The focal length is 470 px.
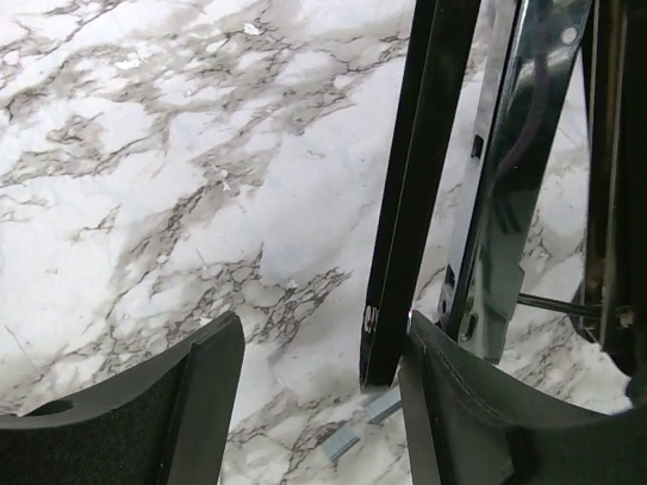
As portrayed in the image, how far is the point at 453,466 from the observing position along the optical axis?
0.079 meters

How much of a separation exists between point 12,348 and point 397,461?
22.9 centimetres

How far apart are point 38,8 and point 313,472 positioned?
1.134ft

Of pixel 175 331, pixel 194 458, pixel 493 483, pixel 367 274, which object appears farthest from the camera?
pixel 367 274

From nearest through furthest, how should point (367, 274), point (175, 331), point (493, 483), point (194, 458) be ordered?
point (493, 483) < point (194, 458) < point (175, 331) < point (367, 274)

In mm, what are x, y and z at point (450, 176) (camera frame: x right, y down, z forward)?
(88, -45, 322)

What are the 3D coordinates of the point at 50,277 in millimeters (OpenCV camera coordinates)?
(-159, 20, 276)

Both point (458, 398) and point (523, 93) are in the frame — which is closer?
point (458, 398)

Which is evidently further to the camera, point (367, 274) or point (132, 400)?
point (367, 274)

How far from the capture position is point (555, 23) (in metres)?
0.101

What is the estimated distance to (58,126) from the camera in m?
0.301

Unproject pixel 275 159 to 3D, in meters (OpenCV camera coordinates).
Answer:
(-0.031, -0.054, 0.311)

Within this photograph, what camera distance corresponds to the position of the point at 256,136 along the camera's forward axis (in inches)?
12.35

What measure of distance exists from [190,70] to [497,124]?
26.5 cm

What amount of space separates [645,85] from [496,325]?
6.5cm

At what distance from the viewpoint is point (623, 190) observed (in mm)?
102

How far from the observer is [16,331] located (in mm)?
266

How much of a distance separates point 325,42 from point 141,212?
0.175m

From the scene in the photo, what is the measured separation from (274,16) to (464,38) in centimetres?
27.0

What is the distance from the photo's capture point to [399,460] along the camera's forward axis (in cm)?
26.9

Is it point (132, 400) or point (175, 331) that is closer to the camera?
point (132, 400)

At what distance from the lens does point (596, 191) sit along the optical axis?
10.9 centimetres

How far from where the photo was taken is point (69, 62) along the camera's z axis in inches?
12.34
